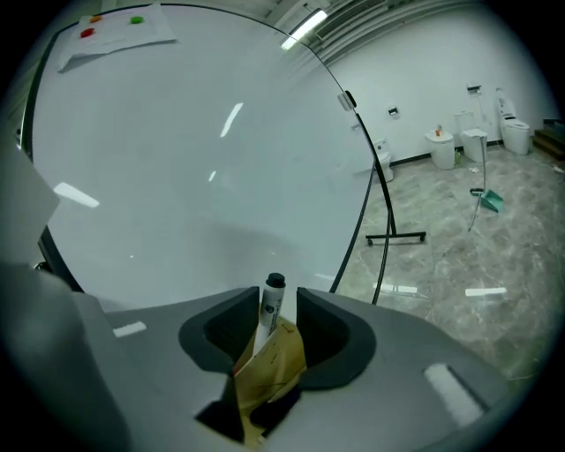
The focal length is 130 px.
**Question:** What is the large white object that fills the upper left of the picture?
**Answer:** It is a whiteboard on a stand.

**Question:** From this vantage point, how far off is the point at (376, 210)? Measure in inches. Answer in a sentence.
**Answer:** The point at (376, 210) lies at roughly 64.1 inches from the camera.

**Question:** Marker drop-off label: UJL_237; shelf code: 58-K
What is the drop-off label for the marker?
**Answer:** UJL_237

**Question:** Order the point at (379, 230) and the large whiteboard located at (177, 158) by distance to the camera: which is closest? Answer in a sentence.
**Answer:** Out of the point at (379, 230) and the large whiteboard located at (177, 158), closest to the camera is the large whiteboard located at (177, 158).

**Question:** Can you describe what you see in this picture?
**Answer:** Your gripper is holding a marker with a dark cap in front of a big whiteboard, with a tiled floor, a green dustpan and some white toilets along the wall to the right.

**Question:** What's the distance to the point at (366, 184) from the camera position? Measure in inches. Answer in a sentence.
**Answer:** The z-distance from the camera to the point at (366, 184) is 19.3 inches.

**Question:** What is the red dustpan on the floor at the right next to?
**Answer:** The dustpan is green, not red; it's by a long handle.

